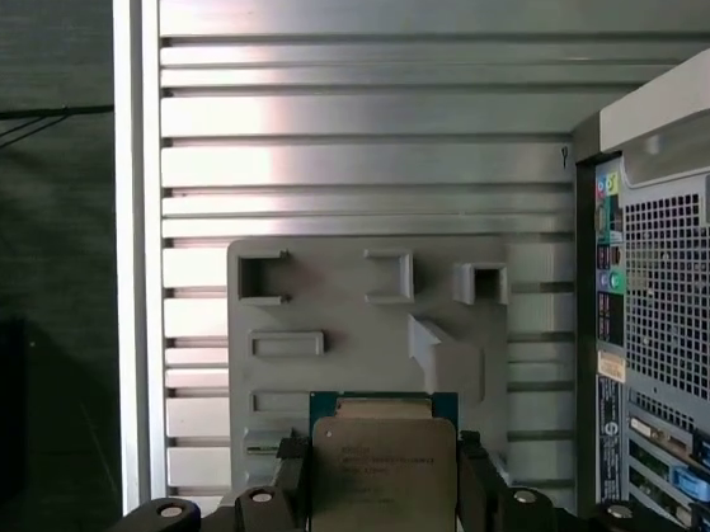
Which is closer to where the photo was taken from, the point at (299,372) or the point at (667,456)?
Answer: The point at (667,456).
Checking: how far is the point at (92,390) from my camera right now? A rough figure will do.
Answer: Approx. 124 centimeters.
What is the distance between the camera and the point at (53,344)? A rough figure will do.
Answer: Approx. 124 centimeters.
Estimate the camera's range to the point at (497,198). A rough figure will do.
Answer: Approx. 40 centimeters.
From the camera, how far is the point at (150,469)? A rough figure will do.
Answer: Approx. 40 centimeters.
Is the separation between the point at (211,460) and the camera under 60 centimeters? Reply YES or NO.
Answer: YES.
